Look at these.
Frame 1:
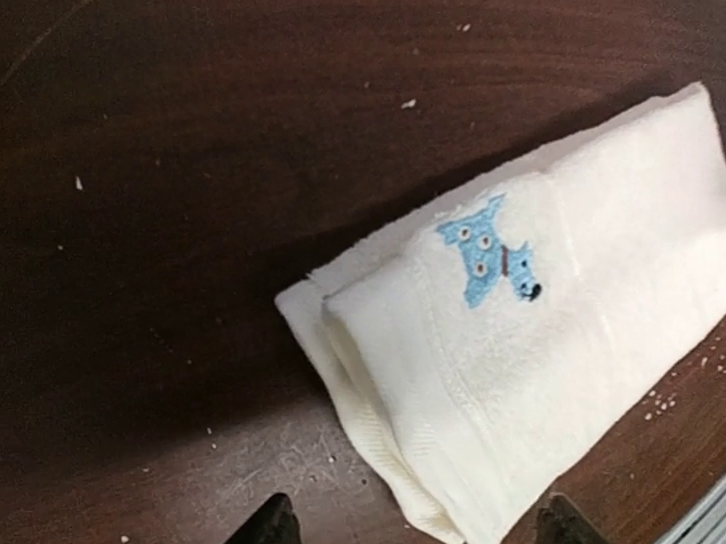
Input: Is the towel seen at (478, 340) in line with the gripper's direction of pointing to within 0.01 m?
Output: Nope.
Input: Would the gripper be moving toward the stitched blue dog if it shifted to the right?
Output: Yep.
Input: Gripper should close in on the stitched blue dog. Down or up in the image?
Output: Up.
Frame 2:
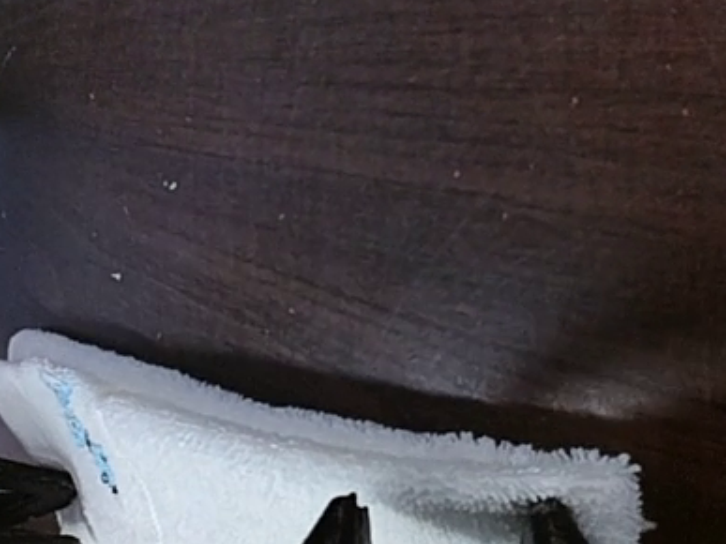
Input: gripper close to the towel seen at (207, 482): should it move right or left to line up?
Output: Left.
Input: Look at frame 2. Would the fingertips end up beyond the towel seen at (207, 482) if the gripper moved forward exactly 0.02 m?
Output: Nope.
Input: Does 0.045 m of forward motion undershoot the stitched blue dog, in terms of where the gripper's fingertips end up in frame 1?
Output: Yep.
